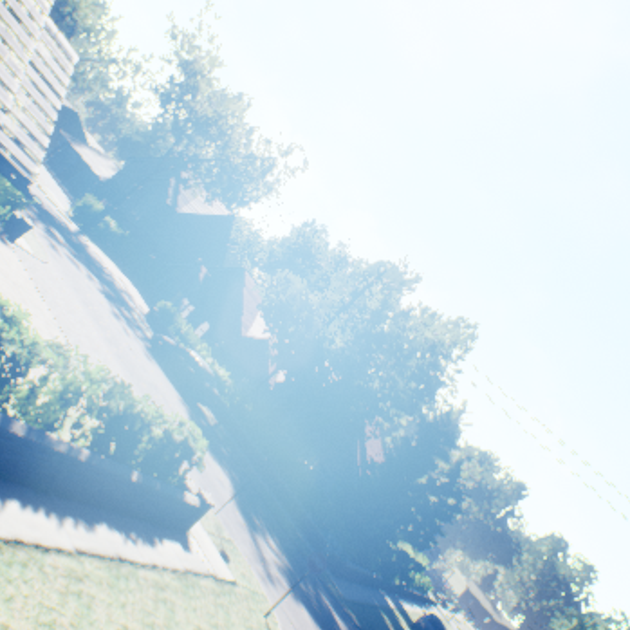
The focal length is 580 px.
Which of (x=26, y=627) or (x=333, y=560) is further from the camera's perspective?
(x=333, y=560)

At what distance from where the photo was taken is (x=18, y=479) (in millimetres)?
9909

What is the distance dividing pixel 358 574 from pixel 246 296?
77.6ft

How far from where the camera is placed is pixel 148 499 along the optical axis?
1324cm

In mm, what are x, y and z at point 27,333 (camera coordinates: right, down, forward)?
(-4517, 201, 9335)

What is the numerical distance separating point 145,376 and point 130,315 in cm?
1019

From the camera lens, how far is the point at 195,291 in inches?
1940

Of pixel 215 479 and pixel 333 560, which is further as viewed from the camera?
pixel 333 560

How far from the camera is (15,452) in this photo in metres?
9.54

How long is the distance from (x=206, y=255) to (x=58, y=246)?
32081 mm

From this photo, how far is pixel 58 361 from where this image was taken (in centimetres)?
1030

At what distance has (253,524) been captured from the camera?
22.6 metres

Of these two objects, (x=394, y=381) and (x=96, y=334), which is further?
(x=394, y=381)

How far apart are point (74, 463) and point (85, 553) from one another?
57.6 inches

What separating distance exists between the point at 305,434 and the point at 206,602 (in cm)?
2974

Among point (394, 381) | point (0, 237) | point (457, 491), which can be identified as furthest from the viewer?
point (457, 491)

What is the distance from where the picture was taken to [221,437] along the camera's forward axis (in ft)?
97.5

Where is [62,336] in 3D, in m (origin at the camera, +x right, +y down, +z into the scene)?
(-7.89, 0.51, 18.51)

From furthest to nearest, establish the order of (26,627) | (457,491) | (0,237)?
(457,491) → (0,237) → (26,627)

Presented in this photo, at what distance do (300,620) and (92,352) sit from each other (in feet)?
34.6

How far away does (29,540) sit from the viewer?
29.5 feet

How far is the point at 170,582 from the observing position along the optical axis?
12.3 metres

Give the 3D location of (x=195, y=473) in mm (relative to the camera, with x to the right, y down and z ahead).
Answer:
(-3996, 5112, 20569)
